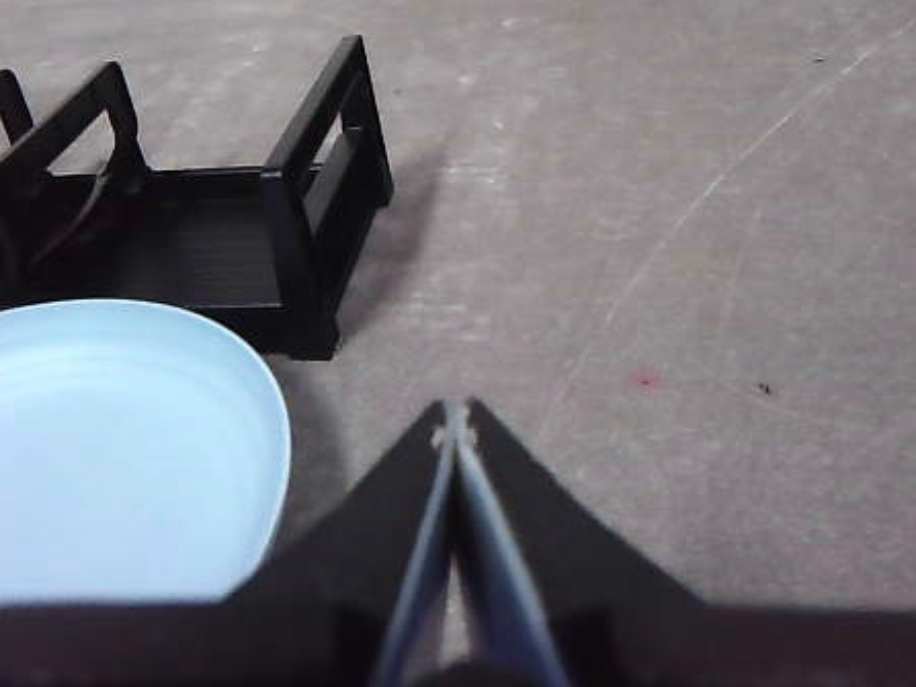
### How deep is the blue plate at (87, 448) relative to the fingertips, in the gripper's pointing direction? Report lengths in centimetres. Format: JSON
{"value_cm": 16.4}

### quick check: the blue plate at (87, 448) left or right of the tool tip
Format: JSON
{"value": "left"}

